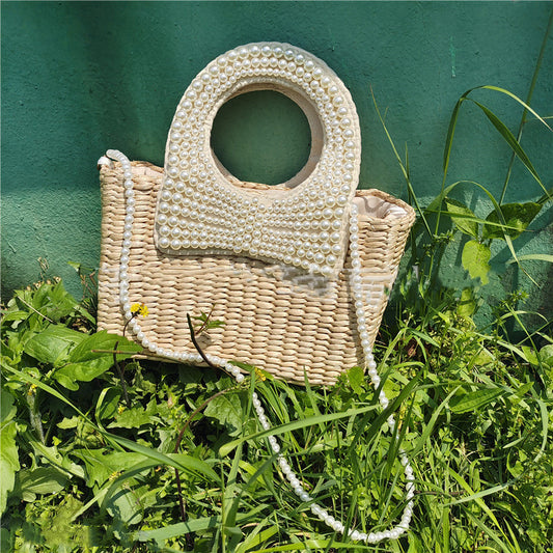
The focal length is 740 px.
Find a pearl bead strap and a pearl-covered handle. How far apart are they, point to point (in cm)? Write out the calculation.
Pearl bead strap: at (241, 377), depth ≈ 66.1 cm
Pearl-covered handle: at (275, 209), depth ≈ 64.2 cm
Gap in the image plane ≈ 15.2 cm
Depth gap = 66.1 - 64.2 = 1.9 cm
Total distance = √(gap in the image plane² + depth gap²) = √(15.2² + 1.9²) = 15.3 cm
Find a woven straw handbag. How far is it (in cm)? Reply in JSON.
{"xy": [256, 246], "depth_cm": 64.7}
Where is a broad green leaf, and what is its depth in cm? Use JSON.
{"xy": [93, 358], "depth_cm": 61.7}
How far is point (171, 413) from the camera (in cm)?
65.8
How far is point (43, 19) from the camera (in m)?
0.667
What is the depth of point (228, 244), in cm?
65.3
